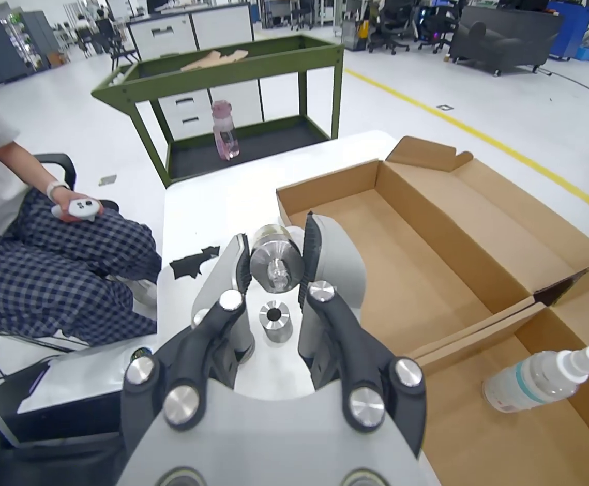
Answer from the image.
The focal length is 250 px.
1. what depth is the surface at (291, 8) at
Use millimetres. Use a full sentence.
In this image, the depth of the surface at (291, 8) is roughly 4469 mm.
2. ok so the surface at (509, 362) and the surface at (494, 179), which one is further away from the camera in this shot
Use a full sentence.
Out of the surface at (509, 362) and the surface at (494, 179), the one further from the camera is the surface at (494, 179).
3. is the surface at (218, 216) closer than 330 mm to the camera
no
